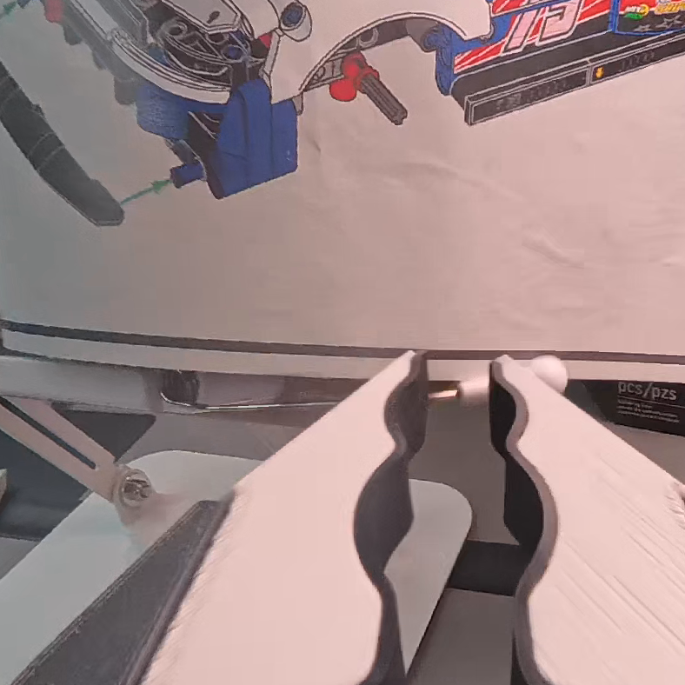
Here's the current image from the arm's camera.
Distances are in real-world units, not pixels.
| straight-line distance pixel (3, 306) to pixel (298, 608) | 14.4 cm. |
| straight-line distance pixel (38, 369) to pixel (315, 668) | 14.9 cm. |
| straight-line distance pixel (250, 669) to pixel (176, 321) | 11.2 cm. |
